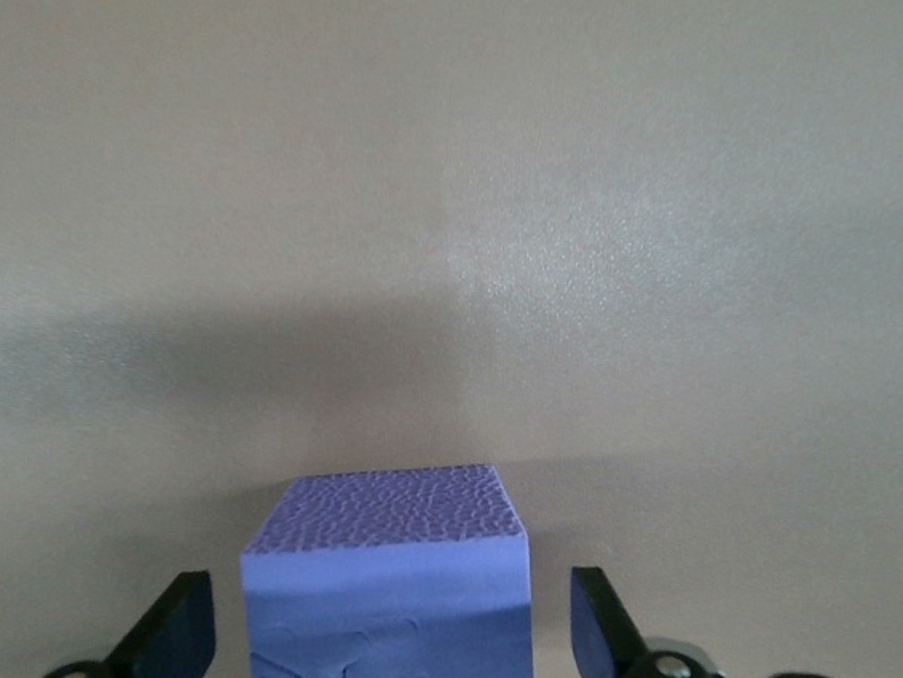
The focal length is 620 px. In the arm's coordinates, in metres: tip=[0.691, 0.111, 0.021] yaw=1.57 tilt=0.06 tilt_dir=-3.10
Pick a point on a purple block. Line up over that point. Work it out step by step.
Purple block: pixel (388, 611)
Spot straight below the gripper: (392, 581)
Gap right in the image ≈ 0.001 m
Gap up in the image ≈ 0.007 m (measured parallel to the ground, though from here the point appears below the landing spot)
Image right, in the arm's axes = (cos(yaw), sin(yaw)) = (cos(1.57), sin(1.57)) = (0.001, 1.000)
Image up, in the arm's axes = (-sin(yaw), cos(yaw)) = (-1.000, 0.001)
Move = gap right · image right + gap up · image up = 0.001 · (0.001, 1.000) + 0.007 · (-1.000, 0.001) = (-0.007, 0.001) m
New position = tip + move = (0.691, 0.111) + (-0.007, 0.001) = (0.684, 0.112) m
Distance to move = √((-0.007)² + 0.001²) = 0.007 m
Lined up before the move (within 0.02 m)? 0.007 < 0.02, so yes
